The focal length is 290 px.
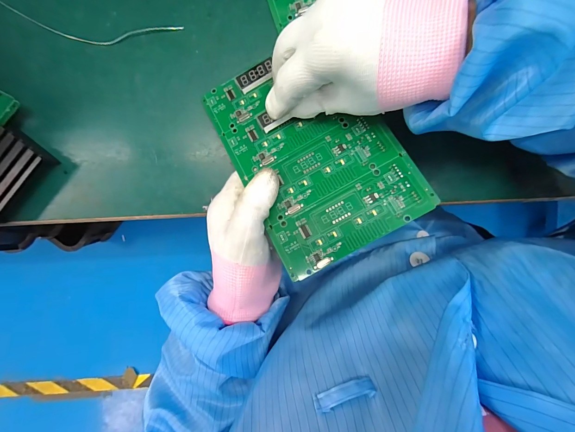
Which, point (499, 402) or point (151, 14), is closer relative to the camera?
point (499, 402)

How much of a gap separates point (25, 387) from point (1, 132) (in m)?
1.240

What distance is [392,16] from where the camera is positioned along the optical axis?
0.498 feet

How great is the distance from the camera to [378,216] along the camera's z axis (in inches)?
8.17

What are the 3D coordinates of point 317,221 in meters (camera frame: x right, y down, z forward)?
(0.022, 0.004, 0.215)

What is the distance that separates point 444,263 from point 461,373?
0.097 metres

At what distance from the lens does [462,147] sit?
0.271 meters

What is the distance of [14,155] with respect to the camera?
233mm

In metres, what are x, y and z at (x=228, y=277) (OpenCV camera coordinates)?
(-0.044, 0.046, 0.215)

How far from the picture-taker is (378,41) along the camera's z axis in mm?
151

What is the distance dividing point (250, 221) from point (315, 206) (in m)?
0.050

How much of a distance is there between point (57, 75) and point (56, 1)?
0.199 feet

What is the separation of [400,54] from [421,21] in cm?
1.9

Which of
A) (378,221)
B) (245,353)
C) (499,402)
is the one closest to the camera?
(499,402)

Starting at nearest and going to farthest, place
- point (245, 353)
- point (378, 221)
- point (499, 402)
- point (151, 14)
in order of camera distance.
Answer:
1. point (499, 402)
2. point (378, 221)
3. point (245, 353)
4. point (151, 14)

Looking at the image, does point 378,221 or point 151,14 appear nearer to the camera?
point 378,221

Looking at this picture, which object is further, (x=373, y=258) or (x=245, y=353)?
(x=373, y=258)

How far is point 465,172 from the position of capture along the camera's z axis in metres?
0.276

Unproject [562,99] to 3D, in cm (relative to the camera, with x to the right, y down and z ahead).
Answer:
(14.4, -6.1, 15.0)

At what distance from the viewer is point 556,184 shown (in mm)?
283

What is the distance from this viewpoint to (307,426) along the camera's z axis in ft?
0.548

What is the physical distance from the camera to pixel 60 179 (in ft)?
0.855
